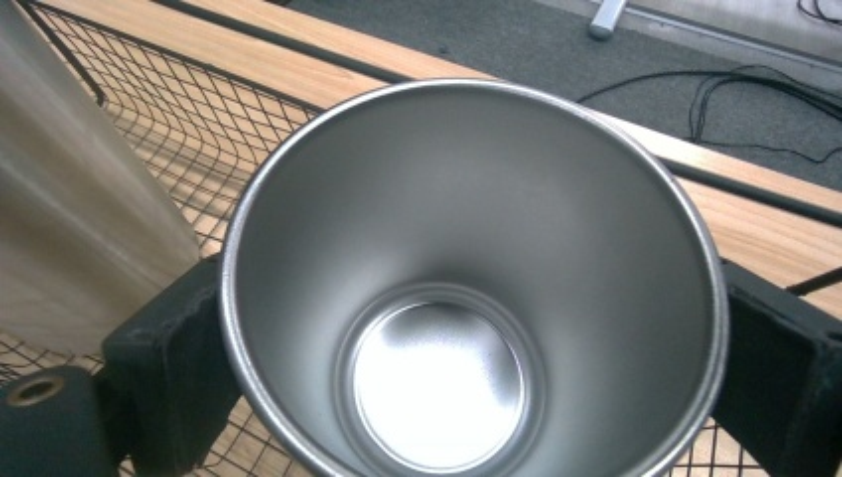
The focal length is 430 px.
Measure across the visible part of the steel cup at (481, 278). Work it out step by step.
Real size ≈ 7.9 cm
Edge pixels: (221, 278), (721, 278)
Size in pixels = 721 − 221 = 500 px
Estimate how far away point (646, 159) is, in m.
0.079
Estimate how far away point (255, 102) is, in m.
0.287
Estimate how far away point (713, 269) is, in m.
0.070
